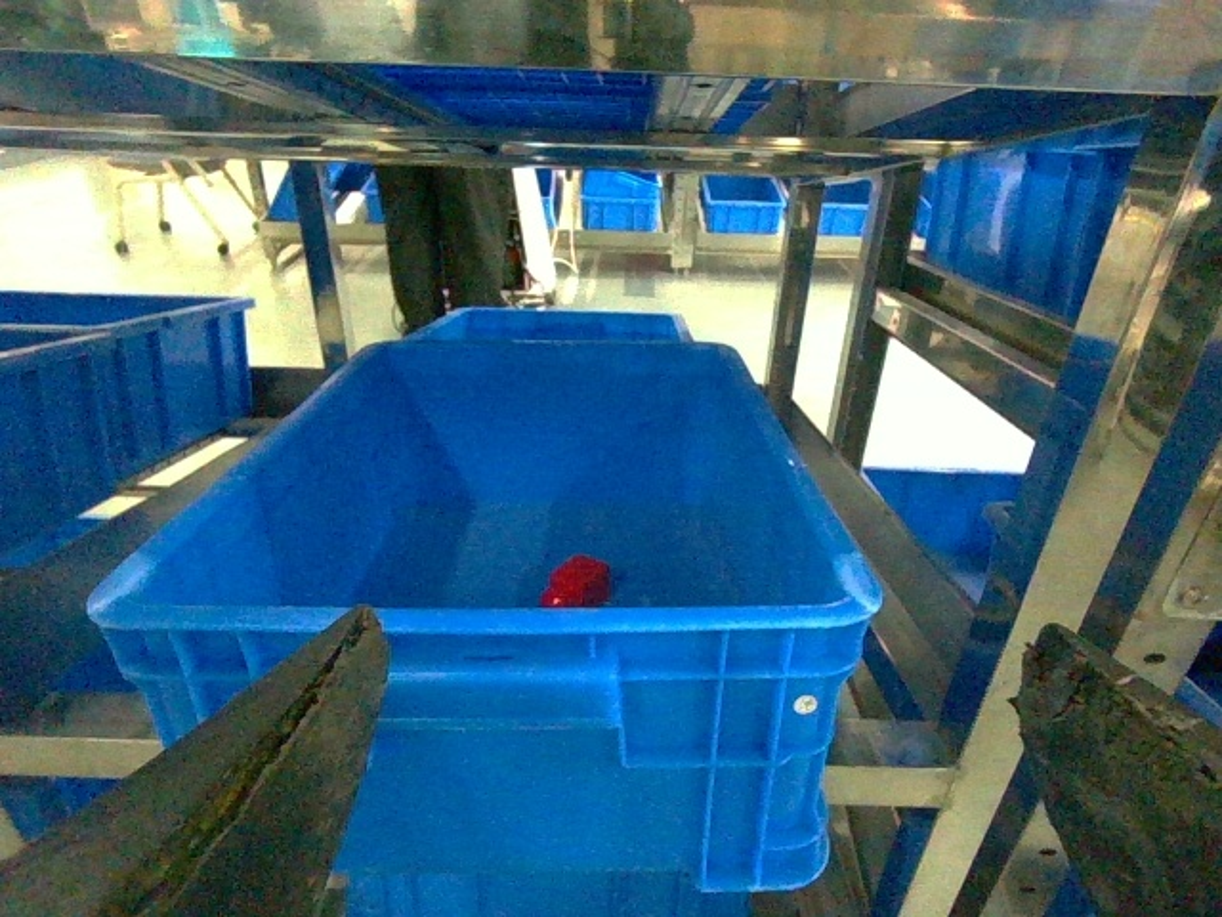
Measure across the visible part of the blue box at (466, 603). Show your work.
Actual size ≈ 31.2 cm
Opposite edges: (104, 583), (865, 627)
Size in the image = √((865 - 104)² + (627 - 583)²) = 762 px
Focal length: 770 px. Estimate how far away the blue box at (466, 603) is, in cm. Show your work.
Distance from the camera = focal length × actual size / size in the image = 770 × 31.2 / 762 = 31.5 cm
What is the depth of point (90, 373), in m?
0.771
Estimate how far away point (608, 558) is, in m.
0.658
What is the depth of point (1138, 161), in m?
0.329
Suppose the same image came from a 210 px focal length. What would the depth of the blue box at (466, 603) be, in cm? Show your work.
Distance from the camera = focal length × actual size / size in the image = 210 × 31.2 / 762 = 8.6 cm
